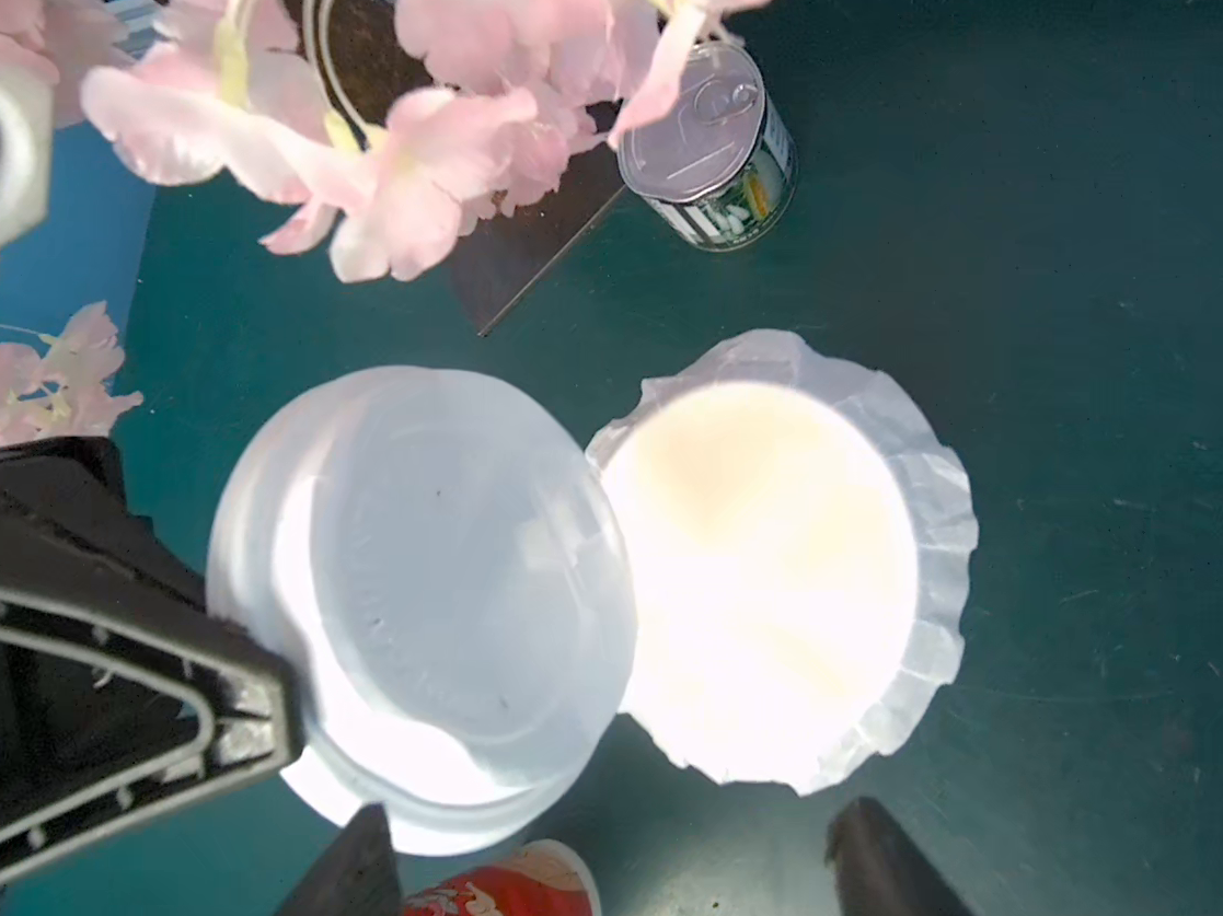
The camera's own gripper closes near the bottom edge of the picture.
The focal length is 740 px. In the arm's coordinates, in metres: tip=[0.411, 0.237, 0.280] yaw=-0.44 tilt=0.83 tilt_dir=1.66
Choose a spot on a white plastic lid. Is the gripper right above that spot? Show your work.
White plastic lid: at (446, 594)
Spot straight below the gripper: (797, 759)
Offset right in the image ≈ -0.036 m
Offset up in the image ≈ 0.034 m
Image right, in the arm's axes = (cos(yaw), sin(yaw)) = (cos(-0.44), sin(-0.44)) = (0.905, -0.426)
Image up, in the arm's axes = (-sin(yaw), cos(yaw)) = (0.426, 0.905)
Move = offset right × image right + offset up × image up = -0.036 × (0.905, -0.426) + 0.034 × (0.426, 0.905) = (-0.018, 0.046) m
Goal = tip + move = (0.411, 0.237) + (-0.018, 0.046) = (0.393, 0.283) m
Distance to move = √((-0.018)² + 0.046²) = 0.049 m
Lined up (within 0.02 m)? 0.049 ≥ 0.02, so no
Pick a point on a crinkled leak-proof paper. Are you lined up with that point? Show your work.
Crinkled leak-proof paper: at (932, 546)
Spot straight below the gripper: (797, 759)
Offset right in the image ≈ 0.034 m
Offset up in the image ≈ 0.048 m
Image right, in the arm's axes = (cos(yaw), sin(yaw)) = (cos(-0.44), sin(-0.44)) = (0.905, -0.426)
Image up, in the arm's axes = (-sin(yaw), cos(yaw)) = (0.426, 0.905)
Move = offset right × image right + offset up × image up = 0.034 × (0.905, -0.426) + 0.048 × (0.426, 0.905) = (0.051, 0.029) m
Goal = tip + move = (0.411, 0.237) + (0.051, 0.029) = (0.462, 0.266) m
Distance to move = √(0.051² + 0.029²) = 0.059 m
Lined up (within 0.02 m)? 0.059 ≥ 0.02, so no
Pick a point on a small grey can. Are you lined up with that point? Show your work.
Small grey can: at (710, 150)
Spot straight below the gripper: (797, 759)
Offset right in the image ≈ -0.054 m
Offset up in the image ≈ 0.235 m
Image right, in the arm's axes = (cos(yaw), sin(yaw)) = (cos(-0.44), sin(-0.44)) = (0.905, -0.426)
Image up, in the arm's axes = (-sin(yaw), cos(yaw)) = (0.426, 0.905)
Move = offset right × image right + offset up × image up = -0.054 × (0.905, -0.426) + 0.235 × (0.426, 0.905) = (0.051, 0.236) m
Goal = tip + move = (0.411, 0.237) + (0.051, 0.236) = (0.462, 0.473) m
Distance to move = √(0.051² + 0.236²) = 0.241 m
Lined up (within 0.02 m)? 0.241 ≥ 0.02, so no
